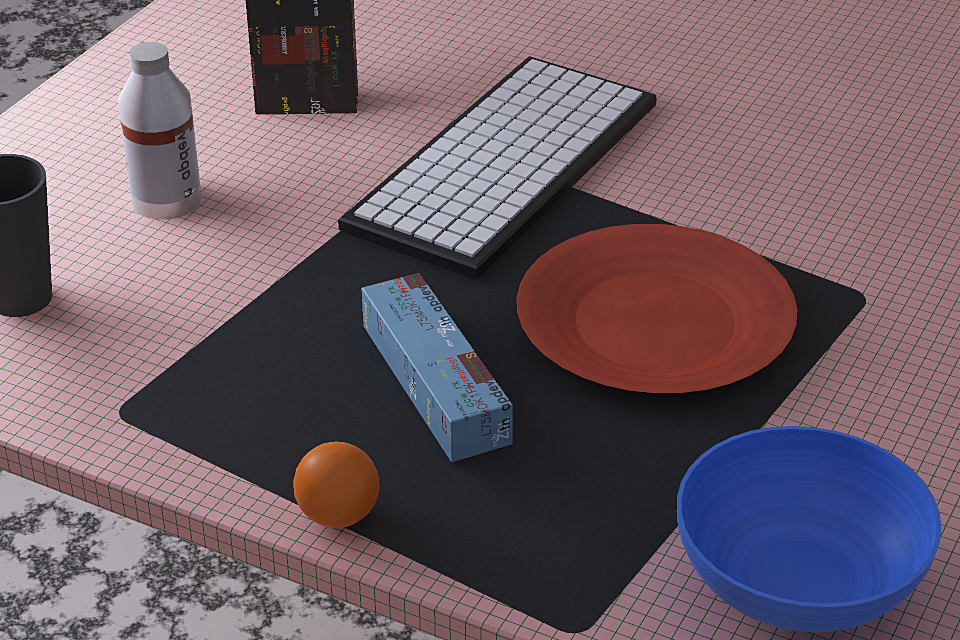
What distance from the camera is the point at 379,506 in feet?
4.364

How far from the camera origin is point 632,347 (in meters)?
1.459

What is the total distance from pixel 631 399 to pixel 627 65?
1.551 feet

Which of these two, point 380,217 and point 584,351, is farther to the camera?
point 380,217

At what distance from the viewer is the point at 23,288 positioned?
1.482 metres

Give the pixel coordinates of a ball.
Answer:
[336,484]

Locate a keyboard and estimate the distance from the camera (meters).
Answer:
(498, 166), 1.629 meters

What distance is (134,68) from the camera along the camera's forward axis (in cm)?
153.5

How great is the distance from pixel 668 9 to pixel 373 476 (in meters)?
0.746

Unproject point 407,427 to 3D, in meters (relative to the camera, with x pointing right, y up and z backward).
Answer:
(-0.051, -0.076, -1.394)

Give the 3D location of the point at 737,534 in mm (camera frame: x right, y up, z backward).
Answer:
(169, -141, -1295)

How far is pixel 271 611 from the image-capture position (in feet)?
7.526

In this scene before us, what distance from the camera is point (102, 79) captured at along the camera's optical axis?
177.6cm

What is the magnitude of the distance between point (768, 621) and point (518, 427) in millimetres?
266

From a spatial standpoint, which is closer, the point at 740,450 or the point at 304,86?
the point at 740,450

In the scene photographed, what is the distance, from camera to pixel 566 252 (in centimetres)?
153.2

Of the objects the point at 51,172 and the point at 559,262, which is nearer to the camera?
the point at 559,262

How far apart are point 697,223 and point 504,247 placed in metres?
0.162

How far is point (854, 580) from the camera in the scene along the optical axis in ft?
4.158
